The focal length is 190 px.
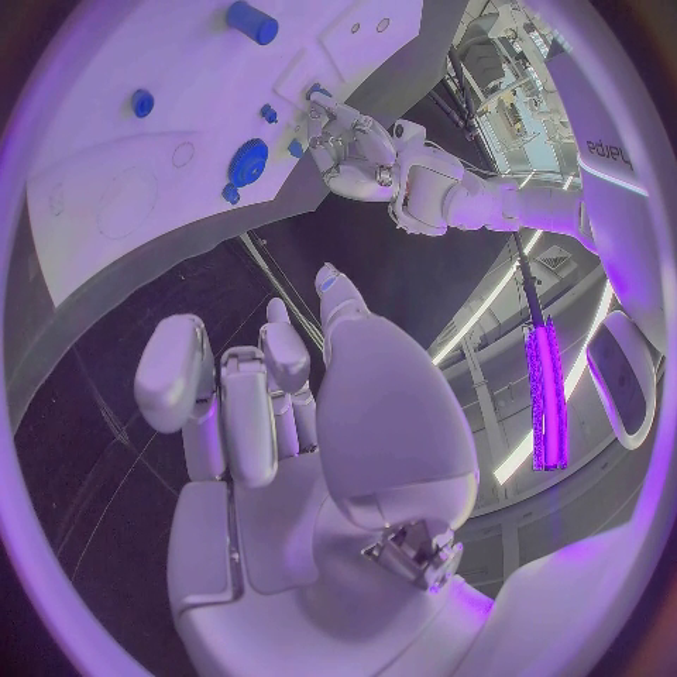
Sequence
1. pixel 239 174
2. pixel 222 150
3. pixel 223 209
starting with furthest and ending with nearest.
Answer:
1. pixel 223 209
2. pixel 239 174
3. pixel 222 150

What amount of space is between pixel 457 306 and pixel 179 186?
64.41 inches

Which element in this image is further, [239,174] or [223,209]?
[223,209]

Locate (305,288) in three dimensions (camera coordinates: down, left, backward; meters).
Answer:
(-0.217, 0.148, -1.019)

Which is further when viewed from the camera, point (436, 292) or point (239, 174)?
point (436, 292)

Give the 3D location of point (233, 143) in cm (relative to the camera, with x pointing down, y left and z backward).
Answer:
(-17.7, 11.2, -15.5)

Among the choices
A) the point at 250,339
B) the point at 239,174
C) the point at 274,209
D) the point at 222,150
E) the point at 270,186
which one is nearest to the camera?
the point at 222,150

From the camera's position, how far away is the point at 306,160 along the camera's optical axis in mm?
335

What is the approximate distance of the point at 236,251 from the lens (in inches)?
29.25

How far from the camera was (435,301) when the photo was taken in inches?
50.31

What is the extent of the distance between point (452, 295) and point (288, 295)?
1189 mm

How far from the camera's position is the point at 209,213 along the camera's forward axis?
0.222m

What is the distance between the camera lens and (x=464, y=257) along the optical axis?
3.887 feet

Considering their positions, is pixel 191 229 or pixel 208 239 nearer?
pixel 191 229

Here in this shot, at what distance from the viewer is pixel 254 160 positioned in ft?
0.621

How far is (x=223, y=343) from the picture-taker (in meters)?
0.727

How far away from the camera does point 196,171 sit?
14.2 centimetres

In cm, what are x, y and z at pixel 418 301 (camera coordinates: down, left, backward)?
(-21.1, -61.1, -126.6)

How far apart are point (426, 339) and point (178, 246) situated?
1.516 meters

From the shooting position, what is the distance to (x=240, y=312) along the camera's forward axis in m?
0.792

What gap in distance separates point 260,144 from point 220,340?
0.686 metres

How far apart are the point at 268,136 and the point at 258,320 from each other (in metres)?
0.730

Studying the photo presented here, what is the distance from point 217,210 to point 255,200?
0.333ft
